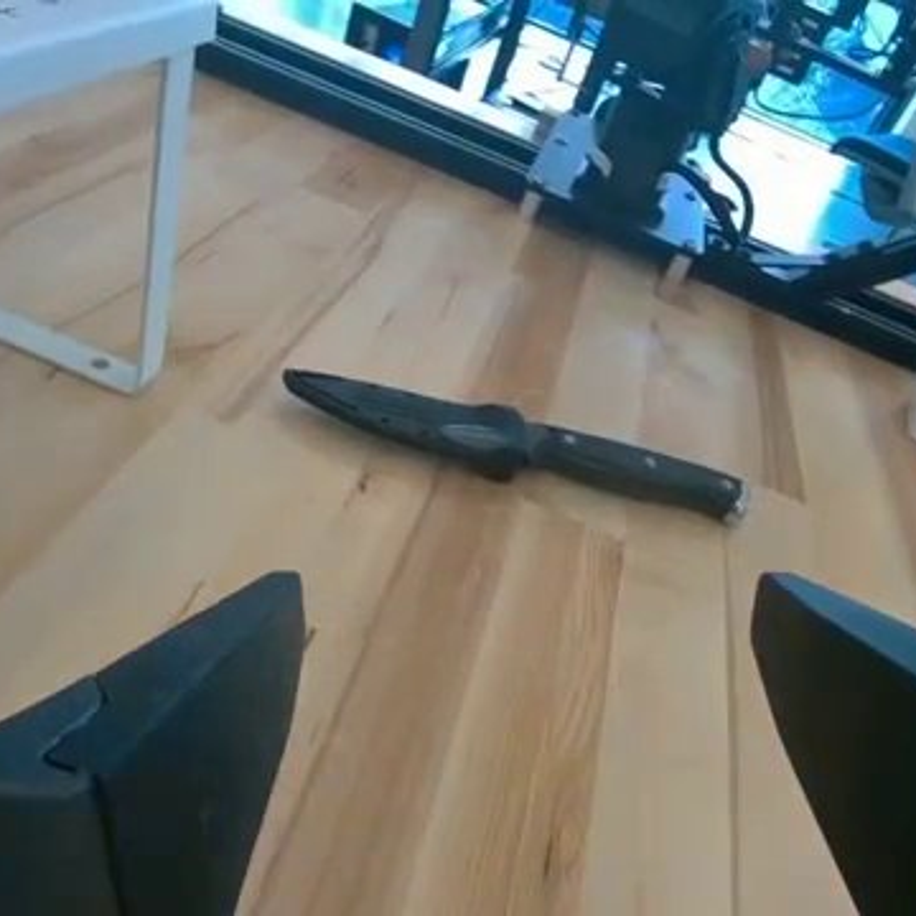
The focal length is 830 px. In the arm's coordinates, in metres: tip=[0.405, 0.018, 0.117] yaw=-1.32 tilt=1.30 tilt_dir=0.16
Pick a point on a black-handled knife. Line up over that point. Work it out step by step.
Black-handled knife: at (477, 433)
Going straight down, the gripper lands: below the image
Error right in the image ~ 0.023 m
Error up in the image ~ 0.189 m
Image right, in the arm's axes = (cos(yaw), sin(yaw)) = (cos(-1.32), sin(-1.32)) = (0.248, -0.969)
Image up, in the arm's axes = (-sin(yaw), cos(yaw)) = (0.969, 0.248)
Move = error right * image right + error up * image up = 0.023 * (0.248, -0.969) + 0.189 * (0.969, 0.248) = (0.189, 0.025) m
Goal = tip + move = (0.405, 0.018) + (0.189, 0.025) = (0.594, 0.043) m
Length of the move = sqrt(0.189**2 + 0.025**2) = 0.191 m
Lined up before moving (within 0.02 m)? 0.191 >= 0.02, so no
